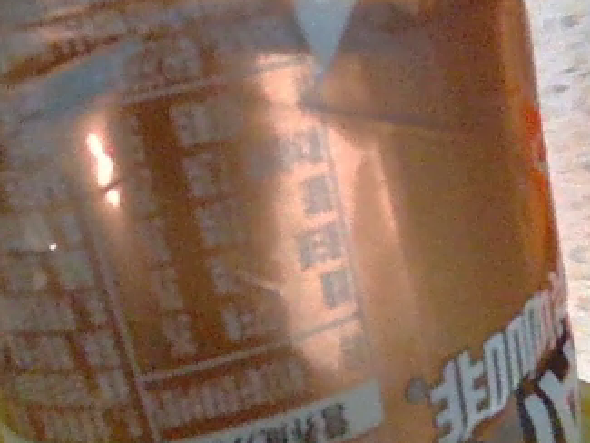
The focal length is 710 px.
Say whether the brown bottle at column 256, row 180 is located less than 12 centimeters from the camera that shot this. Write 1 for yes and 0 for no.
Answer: 1
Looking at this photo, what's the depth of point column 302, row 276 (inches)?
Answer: Somewhere near 2.0 inches.
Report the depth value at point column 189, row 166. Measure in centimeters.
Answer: 4.9 centimeters or so.
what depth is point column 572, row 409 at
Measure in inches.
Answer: 2.6 inches from the camera.
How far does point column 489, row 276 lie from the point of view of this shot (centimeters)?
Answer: About 5.8 centimeters from the camera.
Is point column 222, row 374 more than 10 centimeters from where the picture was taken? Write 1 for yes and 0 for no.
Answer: 0
